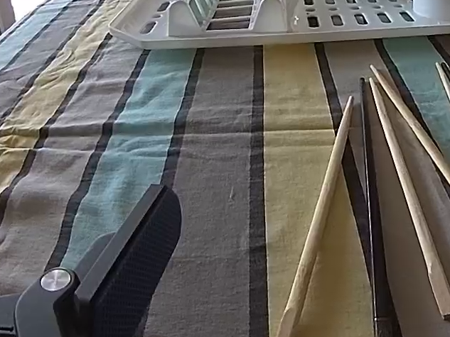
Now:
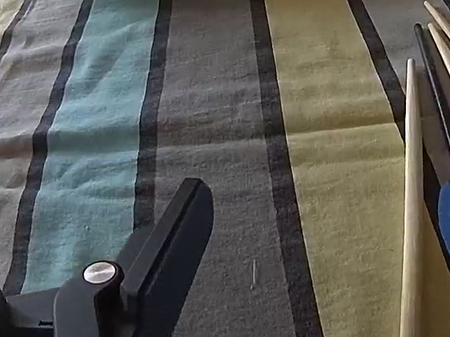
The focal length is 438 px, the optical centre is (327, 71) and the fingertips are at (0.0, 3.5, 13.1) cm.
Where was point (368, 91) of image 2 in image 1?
[320, 113]
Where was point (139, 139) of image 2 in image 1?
[173, 129]
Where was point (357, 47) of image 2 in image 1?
[318, 91]
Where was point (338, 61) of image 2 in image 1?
[305, 97]
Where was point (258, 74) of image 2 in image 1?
[252, 101]
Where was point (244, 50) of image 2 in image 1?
[246, 89]
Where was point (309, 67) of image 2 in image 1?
[285, 99]
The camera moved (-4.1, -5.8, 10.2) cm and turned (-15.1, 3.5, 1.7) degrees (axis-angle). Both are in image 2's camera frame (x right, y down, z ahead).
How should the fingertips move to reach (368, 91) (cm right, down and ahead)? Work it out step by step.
In image 1: (320, 113)
Lens distortion: small
With the camera's turn undone = (320, 113) rotated by (15.1, -3.5, -1.7) degrees = (292, -3)
Disparity in y = -3 - 91 = -94 px
Pixels from centre = -3 - 71 = -74 px
Depth = (focal length × move down - pixels from centre × move ahead) / disparity = (438 × (-5.8) - (-74) × 10.2) / (-94) = (-2540.4 - (-754.8)) / (-94) = -1785.6 / (-94) = 19.0 cm
Right of the camera = (x - centre x) × depth / focal length = (368 - 327) × 19.0 / 438 = 1.8 cm
Down from the camera = (y - centre y) × depth / focal length = (91 - 71) × 19.0 / 438 = 0.9 cm
Offset = (right, down, depth) - fingertips = (1.8, 0.9, 19.0) - (0.0, 3.5, 13.1) = (1.8, -2.6, 5.9) cm
Is that point where the fingertips would close? no
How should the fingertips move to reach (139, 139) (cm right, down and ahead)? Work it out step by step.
In image 1: (173, 129)
Lens distortion: large, but it mostly cancels out here
With the camera's turn undone = (173, 129) rotated by (15.1, -3.5, -1.7) degrees = (142, 18)
Disparity in y = 18 - 139 = -121 px
Pixels from centre = 18 - 71 = -53 px
Depth = (focal length × move down - pixels from centre × move ahead) / disparity = (438 × (-5.8) - (-53) × 10.2) / (-121) = (-2540.4 - (-540.6)) / (-121) = -1999.8 / (-121) = 16.5 cm
Right of the camera ≈ -7.6 cm
Down from the camera ≈ 2.7 cm
Offset = (right, down, depth) - fingertips = (-7.6, 2.7, 16.5) - (0.0, 3.5, 13.1) = (-7.6, -0.8, 3.4) cm
Is that point where the fingertips would close? no
